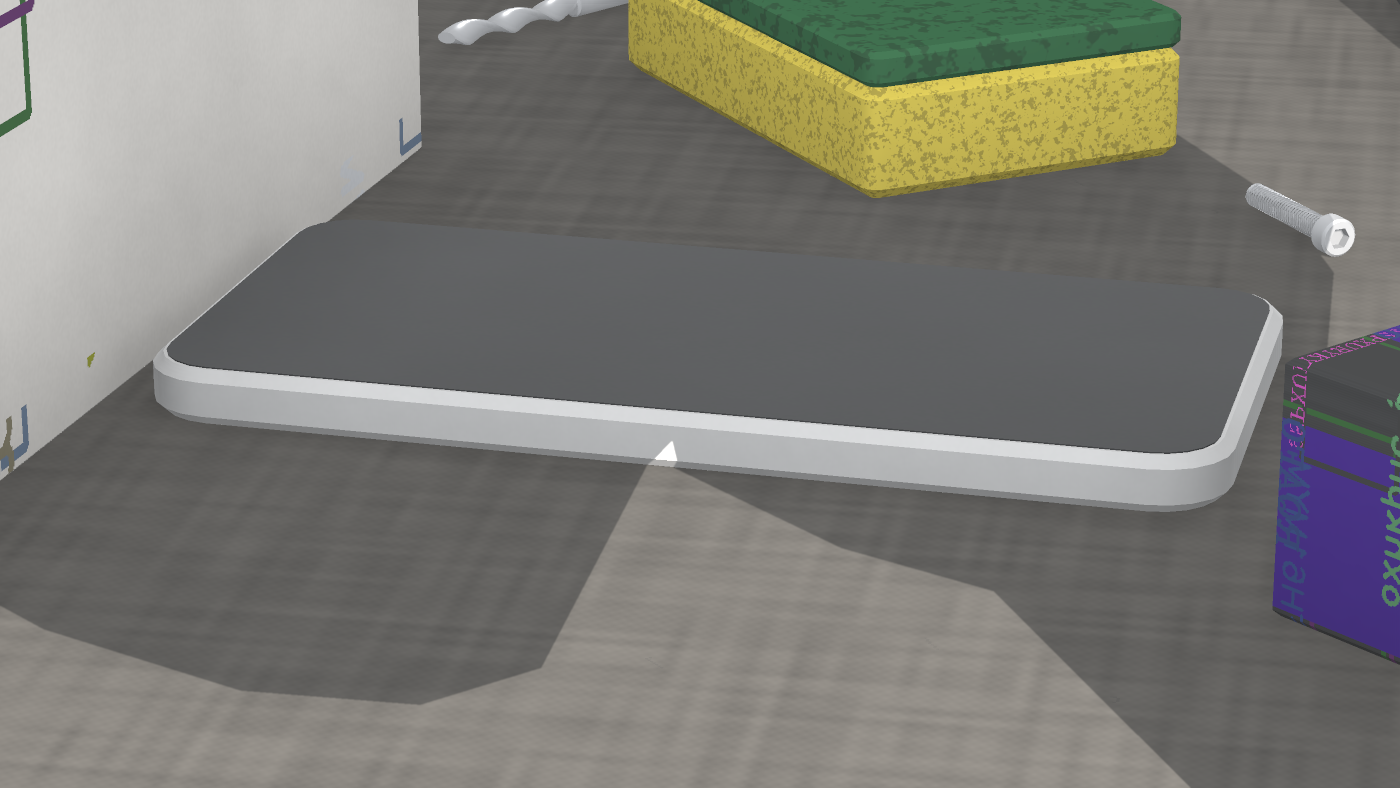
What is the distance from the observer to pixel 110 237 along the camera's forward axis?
0.562 meters

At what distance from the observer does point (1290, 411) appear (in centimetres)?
48.4

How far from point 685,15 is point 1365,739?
279 millimetres

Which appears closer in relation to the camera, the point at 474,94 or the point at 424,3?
the point at 474,94

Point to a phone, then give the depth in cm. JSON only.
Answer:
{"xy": [738, 363], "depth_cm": 55.7}

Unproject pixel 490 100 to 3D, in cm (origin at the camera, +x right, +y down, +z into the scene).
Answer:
(-3.7, -5.2, 71.2)

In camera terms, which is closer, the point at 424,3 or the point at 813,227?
the point at 813,227

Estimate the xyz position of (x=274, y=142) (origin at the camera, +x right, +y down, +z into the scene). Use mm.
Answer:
(-66, -39, 618)

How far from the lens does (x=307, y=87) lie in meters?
0.629

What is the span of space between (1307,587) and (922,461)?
0.063 meters

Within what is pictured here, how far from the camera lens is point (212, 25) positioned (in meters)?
0.590

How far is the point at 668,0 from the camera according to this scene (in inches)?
27.99

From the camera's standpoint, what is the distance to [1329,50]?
0.744 meters

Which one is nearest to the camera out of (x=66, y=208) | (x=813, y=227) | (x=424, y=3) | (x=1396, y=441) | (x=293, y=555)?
(x=1396, y=441)

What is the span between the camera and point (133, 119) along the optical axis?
56.6 centimetres

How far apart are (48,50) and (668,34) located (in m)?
0.195

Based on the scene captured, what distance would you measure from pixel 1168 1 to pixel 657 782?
363mm

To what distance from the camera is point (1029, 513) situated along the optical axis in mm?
526
